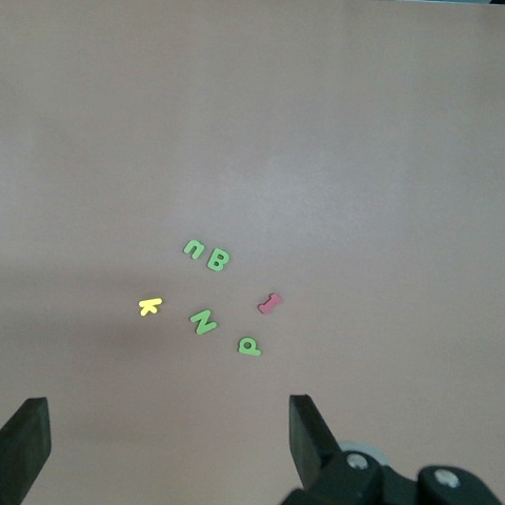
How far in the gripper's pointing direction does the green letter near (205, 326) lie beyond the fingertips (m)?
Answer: Around 0.433 m to go.
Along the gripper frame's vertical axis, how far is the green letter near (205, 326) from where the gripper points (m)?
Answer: It's 0.099 m down in the gripper's frame.
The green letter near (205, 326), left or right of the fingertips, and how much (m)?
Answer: My estimate is 0.028 m right.
